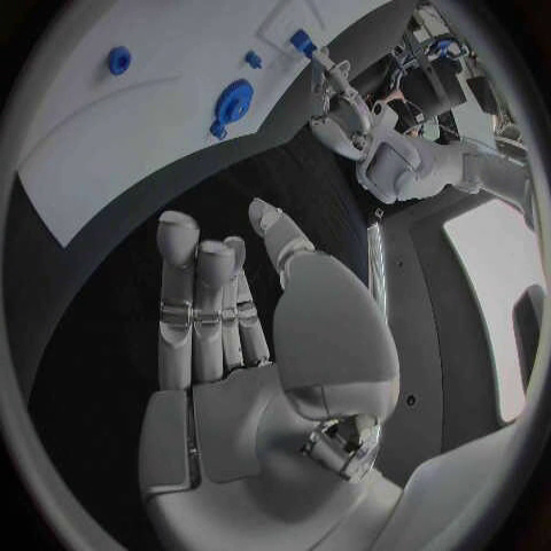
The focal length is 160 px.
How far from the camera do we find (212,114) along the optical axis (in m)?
0.16

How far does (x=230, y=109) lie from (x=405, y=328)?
2.78m

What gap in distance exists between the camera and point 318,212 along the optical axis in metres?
1.51

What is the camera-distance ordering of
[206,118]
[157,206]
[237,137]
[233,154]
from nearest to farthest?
[206,118]
[157,206]
[237,137]
[233,154]

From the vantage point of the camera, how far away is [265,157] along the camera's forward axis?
1.10 m

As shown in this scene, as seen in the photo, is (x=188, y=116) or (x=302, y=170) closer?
(x=188, y=116)

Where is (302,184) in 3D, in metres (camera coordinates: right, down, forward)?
(0.305, -0.705, 1.389)

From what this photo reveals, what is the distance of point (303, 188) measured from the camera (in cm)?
139.3

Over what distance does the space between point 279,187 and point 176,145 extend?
110.7 centimetres

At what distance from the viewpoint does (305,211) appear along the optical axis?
4.455 ft

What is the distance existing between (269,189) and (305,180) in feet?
1.89

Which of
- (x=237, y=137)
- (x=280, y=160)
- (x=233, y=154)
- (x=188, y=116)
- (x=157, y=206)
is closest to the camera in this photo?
(x=188, y=116)

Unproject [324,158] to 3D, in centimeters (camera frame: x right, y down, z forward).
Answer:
(74.4, -130.0, 186.7)

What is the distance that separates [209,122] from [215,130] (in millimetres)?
14

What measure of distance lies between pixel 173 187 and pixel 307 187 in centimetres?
143.2

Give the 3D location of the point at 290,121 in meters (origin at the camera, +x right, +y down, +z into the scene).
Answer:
(0.070, -0.430, 0.437)

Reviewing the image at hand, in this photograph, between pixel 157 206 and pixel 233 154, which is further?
pixel 233 154

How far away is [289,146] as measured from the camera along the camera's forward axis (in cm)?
133.6

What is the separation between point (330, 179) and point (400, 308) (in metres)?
1.91

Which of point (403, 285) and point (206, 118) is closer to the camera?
point (206, 118)

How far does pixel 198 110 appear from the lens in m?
0.13

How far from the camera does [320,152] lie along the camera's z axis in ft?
6.04

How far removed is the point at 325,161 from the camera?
6.170 ft
